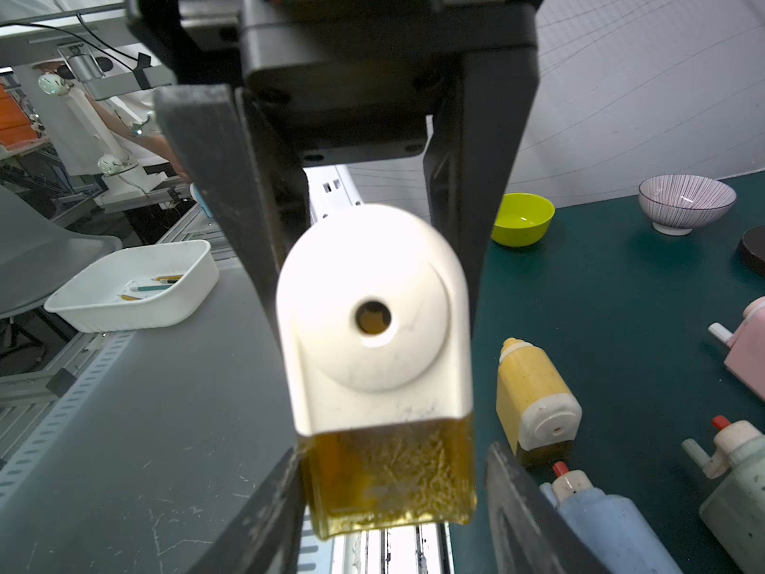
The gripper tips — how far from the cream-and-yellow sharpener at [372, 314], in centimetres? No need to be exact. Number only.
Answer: 5
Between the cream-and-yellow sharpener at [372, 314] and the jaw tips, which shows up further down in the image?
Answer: the jaw tips
